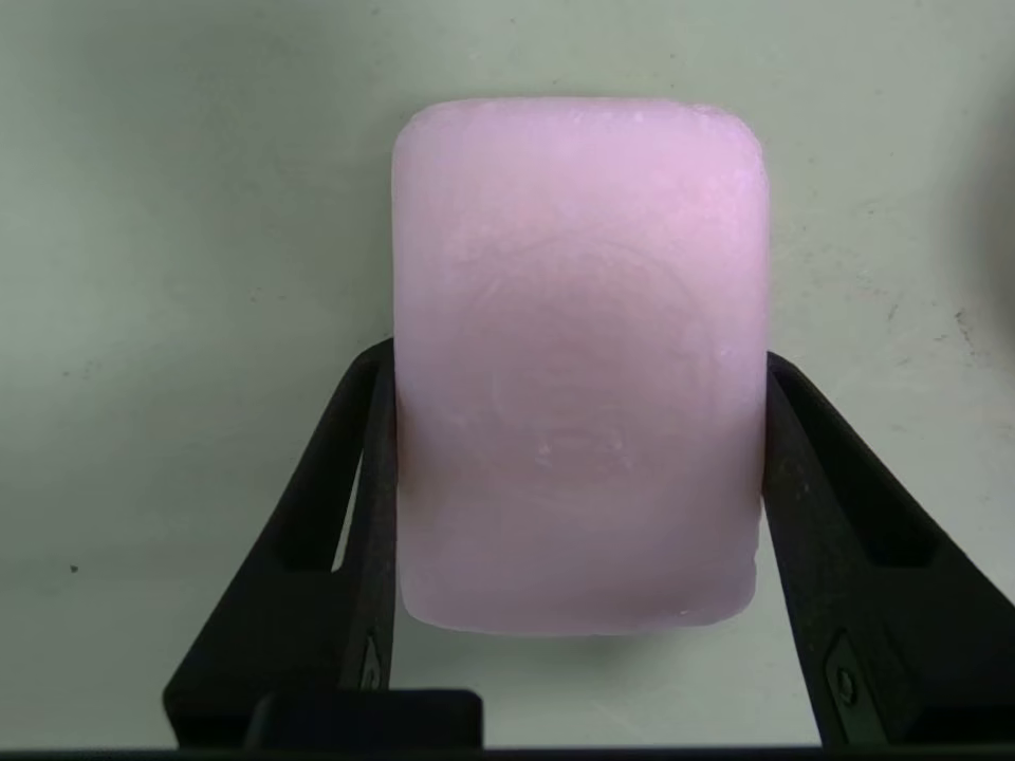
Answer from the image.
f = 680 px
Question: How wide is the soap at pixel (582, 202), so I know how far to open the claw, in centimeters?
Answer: Around 6.2cm, I'd say.

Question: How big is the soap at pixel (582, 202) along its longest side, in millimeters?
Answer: It comes to about 90mm.

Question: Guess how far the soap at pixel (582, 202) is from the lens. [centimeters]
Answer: The soap at pixel (582, 202) sits about 10.9cm away.

